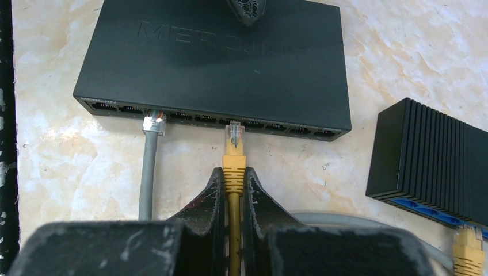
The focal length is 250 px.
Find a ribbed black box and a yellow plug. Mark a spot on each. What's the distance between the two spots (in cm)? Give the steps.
Ribbed black box: at (429, 168), depth ≈ 14.9 cm
Yellow plug: at (468, 253), depth ≈ 14.6 cm
Offset in the image plane ≈ 5.4 cm
Depth offset = 14.9 - 14.6 = 0.3 cm
Total distance = sqrt(offset in the image plane^2 + depth offset^2) = sqrt(5.4^2 + 0.3^2) = 5.4 cm
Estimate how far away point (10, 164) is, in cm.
13.6
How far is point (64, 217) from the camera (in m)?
0.132
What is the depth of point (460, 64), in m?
0.222
